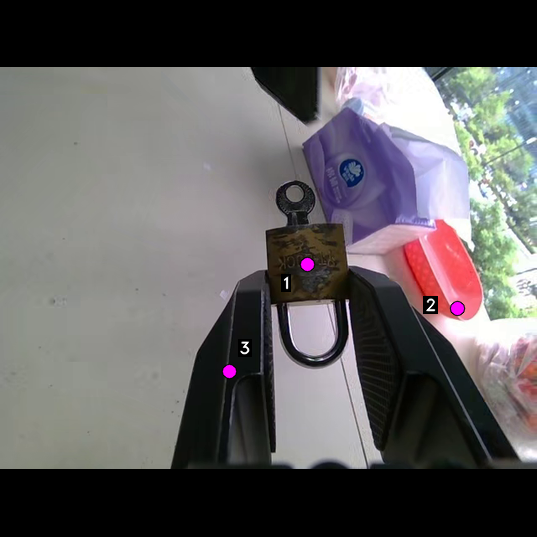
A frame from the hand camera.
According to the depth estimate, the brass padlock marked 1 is 0.10 metres from the camera.
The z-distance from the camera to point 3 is 0.06 metres.
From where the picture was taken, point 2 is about 0.41 metres away.
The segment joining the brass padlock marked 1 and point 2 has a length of 0.40 metres.
